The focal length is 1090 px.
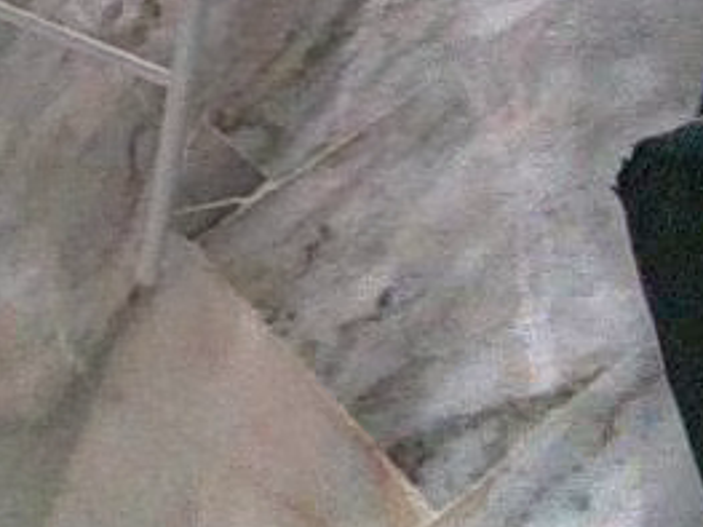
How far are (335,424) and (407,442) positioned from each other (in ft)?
0.18

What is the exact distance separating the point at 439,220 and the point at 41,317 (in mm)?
343

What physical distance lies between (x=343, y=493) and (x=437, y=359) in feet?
0.41

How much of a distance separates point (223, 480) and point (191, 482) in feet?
0.08

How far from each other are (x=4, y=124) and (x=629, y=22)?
23.56 inches

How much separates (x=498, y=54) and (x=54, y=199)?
1.415 feet

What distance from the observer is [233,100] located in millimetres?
1013

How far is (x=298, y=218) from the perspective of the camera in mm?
941

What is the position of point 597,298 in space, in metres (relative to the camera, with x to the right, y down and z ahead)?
(0.187, 0.024, 0.894)

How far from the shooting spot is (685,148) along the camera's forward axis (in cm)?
9.7

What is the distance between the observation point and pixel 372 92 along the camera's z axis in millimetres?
1011

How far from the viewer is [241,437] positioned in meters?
0.84

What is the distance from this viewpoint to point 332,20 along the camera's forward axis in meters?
1.06

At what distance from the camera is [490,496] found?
81.7 cm

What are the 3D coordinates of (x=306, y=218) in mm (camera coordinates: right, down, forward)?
(-40, -40, 941)

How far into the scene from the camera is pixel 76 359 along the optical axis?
87.8 cm

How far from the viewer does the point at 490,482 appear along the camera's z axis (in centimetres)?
82.2

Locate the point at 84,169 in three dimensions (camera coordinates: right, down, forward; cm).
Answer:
(-24.4, -8.4, 97.3)
